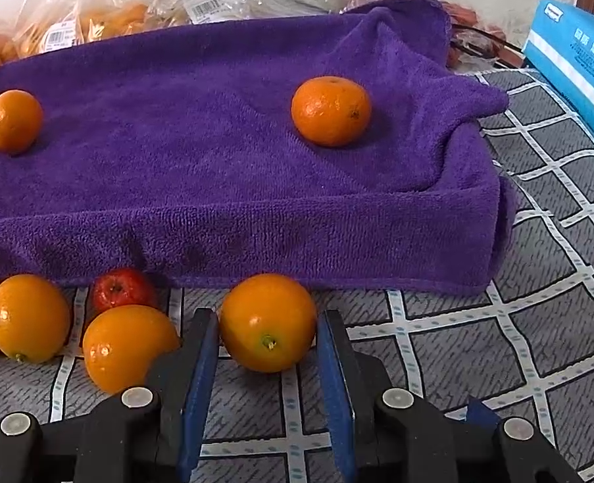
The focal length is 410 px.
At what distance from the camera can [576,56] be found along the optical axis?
0.690ft

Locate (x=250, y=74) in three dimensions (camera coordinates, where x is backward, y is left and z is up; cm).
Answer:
(-26.5, 3.1, 11.6)

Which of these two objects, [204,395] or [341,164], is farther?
[341,164]

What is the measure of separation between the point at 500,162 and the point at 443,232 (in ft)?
0.322

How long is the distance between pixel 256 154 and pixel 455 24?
22.8cm

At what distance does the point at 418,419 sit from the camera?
0.073 metres

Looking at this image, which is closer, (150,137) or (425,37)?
(150,137)

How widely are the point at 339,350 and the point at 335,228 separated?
2.00 inches

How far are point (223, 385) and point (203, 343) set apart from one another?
0.037 meters

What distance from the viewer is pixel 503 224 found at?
159 millimetres

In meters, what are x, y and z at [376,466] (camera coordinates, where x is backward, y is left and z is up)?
(-0.066, -0.015, -0.042)

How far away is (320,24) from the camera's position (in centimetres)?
26.8

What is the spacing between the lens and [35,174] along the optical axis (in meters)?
0.202

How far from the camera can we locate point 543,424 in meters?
0.109

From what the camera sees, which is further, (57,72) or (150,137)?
(57,72)

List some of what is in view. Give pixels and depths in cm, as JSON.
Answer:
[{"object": "purple towel", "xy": [195, 178], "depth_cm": 19.3}]

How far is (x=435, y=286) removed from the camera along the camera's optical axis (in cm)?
14.6

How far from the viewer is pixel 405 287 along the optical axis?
5.81 inches
